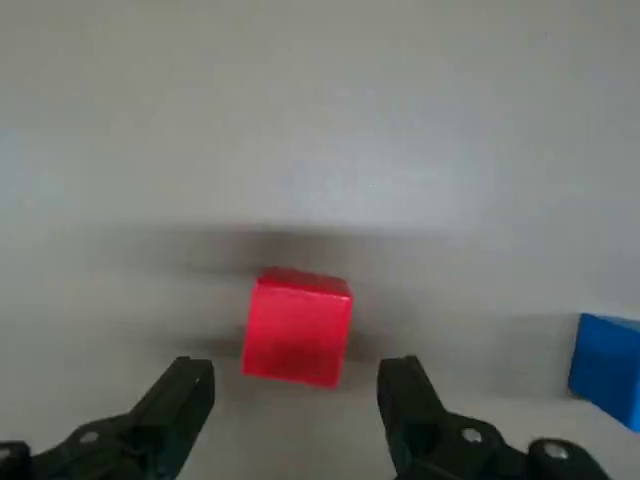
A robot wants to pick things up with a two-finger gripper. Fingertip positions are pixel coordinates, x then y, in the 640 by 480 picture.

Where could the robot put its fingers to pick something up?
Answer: [[236, 308], [361, 328]]

